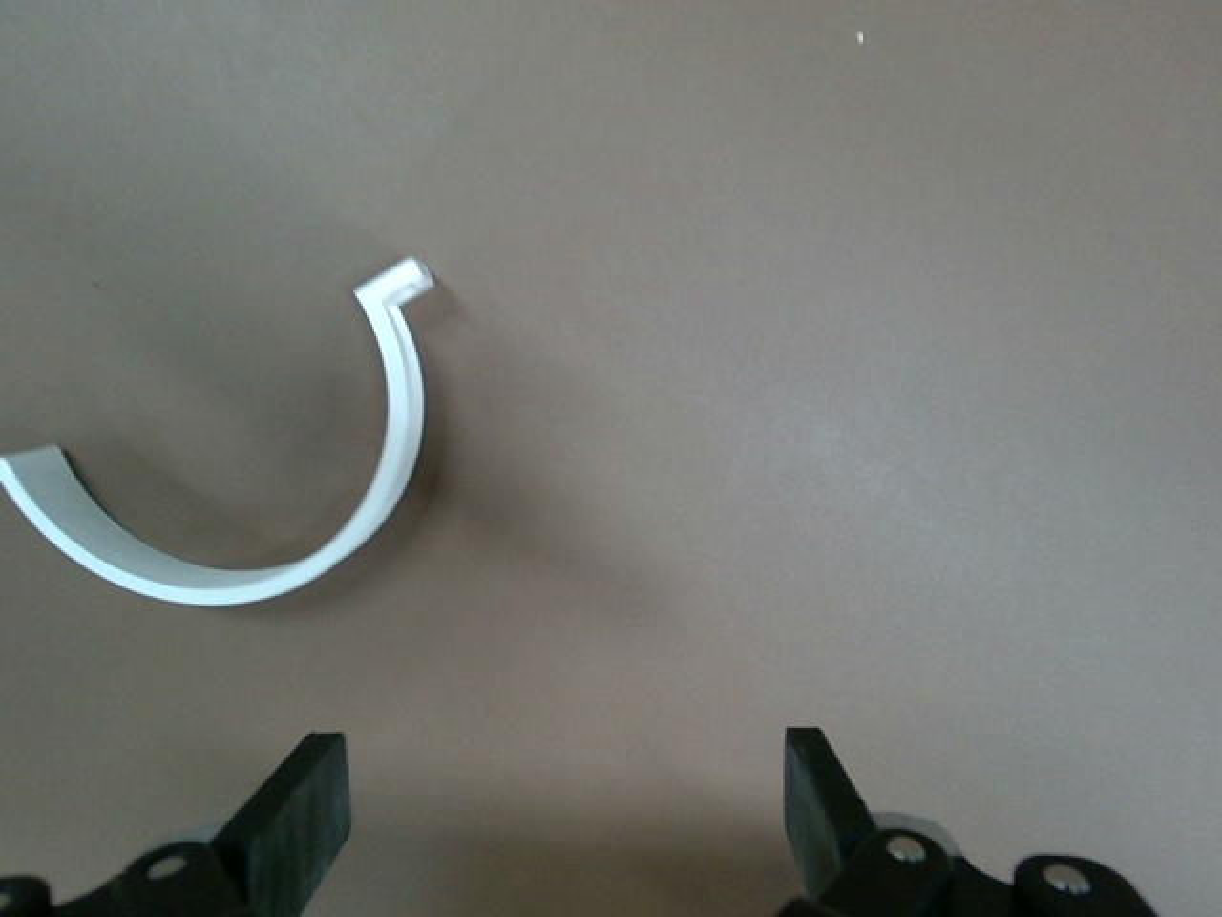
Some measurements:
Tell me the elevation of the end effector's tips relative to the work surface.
roughly 14.8 centimetres
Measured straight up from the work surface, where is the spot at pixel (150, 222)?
roughly 0.0 centimetres
